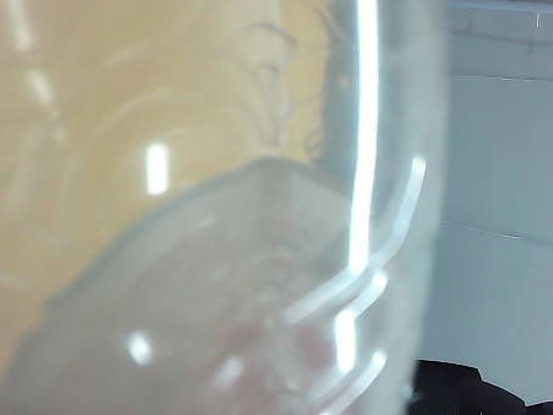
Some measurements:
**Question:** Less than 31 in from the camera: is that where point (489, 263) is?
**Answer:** no

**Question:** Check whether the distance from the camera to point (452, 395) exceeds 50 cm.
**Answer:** yes

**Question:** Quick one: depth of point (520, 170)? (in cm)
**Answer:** 152.6 cm

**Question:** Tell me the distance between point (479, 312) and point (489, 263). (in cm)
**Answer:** 14.9 cm

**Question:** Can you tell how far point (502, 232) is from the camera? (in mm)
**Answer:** 1564 mm

